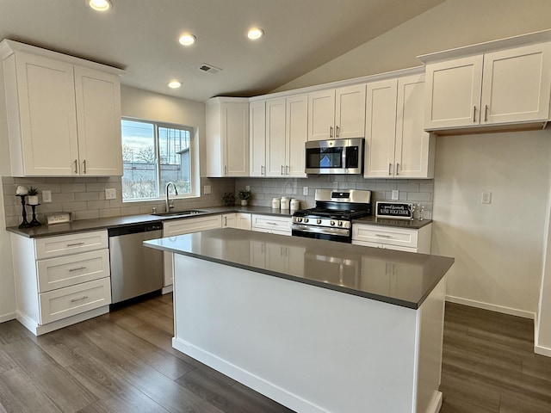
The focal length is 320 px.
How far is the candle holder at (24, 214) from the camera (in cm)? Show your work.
Edges: (22, 194), (24, 228)
Physical size ≈ 31.1 cm
Size in pixels = sqrt((24 - 22)^2 + (228 - 194)^2) = 34 px
Depth = focal length * physical size / size in pixels = 320 * 31.1 / 34 = 292.7 cm
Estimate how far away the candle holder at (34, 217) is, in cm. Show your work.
Edges: (35, 205), (34, 226)
Physical size ≈ 20.3 cm
Size in pixels = sqrt((35 - 34)^2 + (226 - 205)^2) = 21 px
Depth = focal length * physical size / size in pixels = 320 * 20.3 / 21 = 309.3 cm
